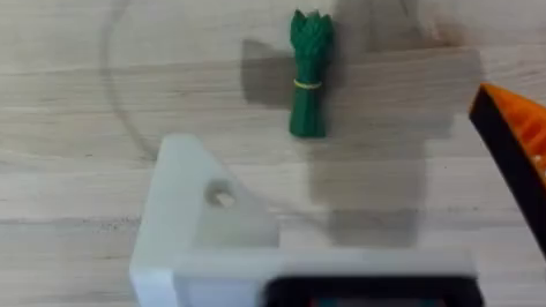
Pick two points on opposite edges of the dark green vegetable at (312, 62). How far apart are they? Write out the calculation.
True span ≈ 10.0 cm
Edge pixels: (312, 12), (312, 137)
Span in the image = 137 - 12 = 125 px
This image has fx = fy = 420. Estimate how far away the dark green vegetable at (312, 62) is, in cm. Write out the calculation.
Depth = focal length * true span / span in the image = 420 * 10.0 / 125 = 33.6 cm
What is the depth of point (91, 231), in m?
0.379
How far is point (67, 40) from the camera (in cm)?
36.1
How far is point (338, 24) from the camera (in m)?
0.339
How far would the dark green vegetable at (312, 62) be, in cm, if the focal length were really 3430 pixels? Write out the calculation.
Depth = focal length * true span / span in the image = 3430 * 10.0 / 125 = 274.4 cm
